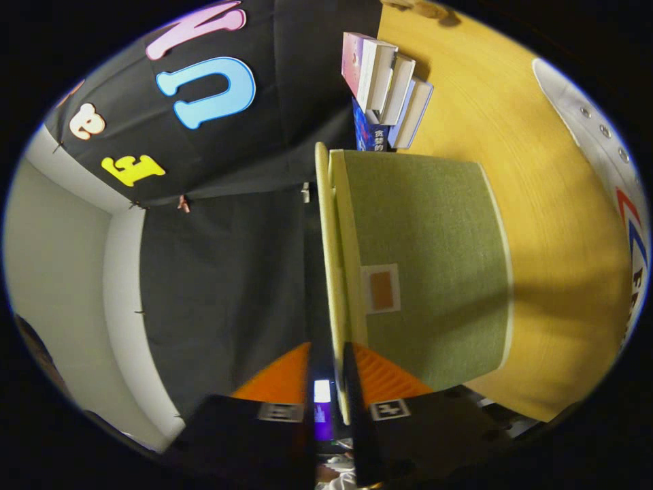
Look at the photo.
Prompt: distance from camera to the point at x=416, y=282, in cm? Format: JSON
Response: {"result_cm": 16.5}

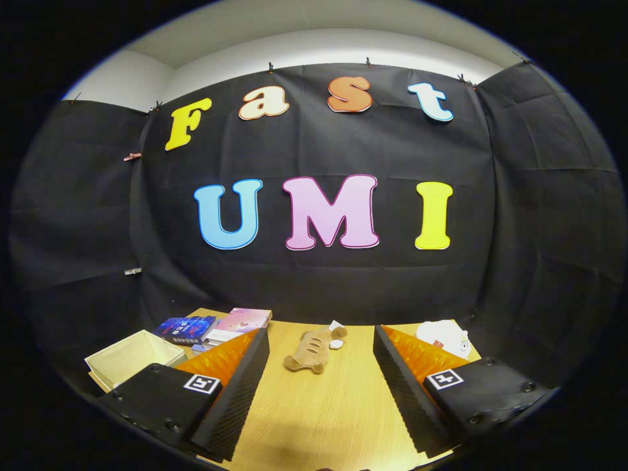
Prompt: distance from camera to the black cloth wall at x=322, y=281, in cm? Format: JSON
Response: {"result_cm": 82.7}

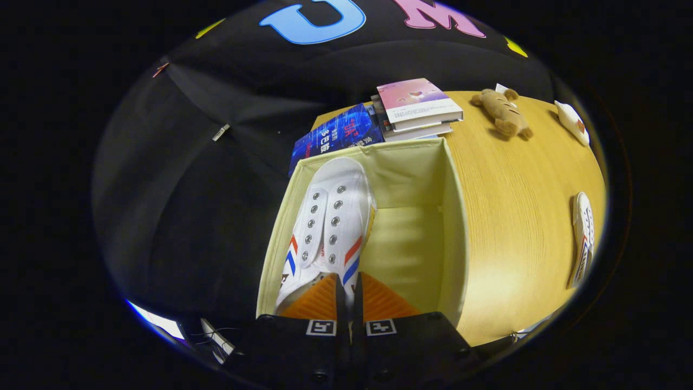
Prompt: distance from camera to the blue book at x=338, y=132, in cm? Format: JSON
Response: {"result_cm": 42.1}

